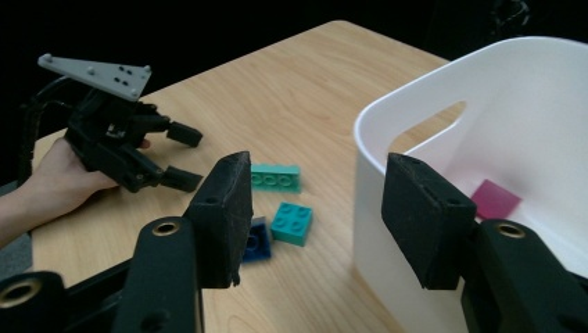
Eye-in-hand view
**Question:** Would the white bin at pixel (513, 142) appear on the left or right if this photo were shown unmirrored?
**Answer:** right

**Question:** Tapping the white bin at pixel (513, 142) on its left edge sends it which way, away from the centre or toward the centre of the image?
**Answer:** away from the centre

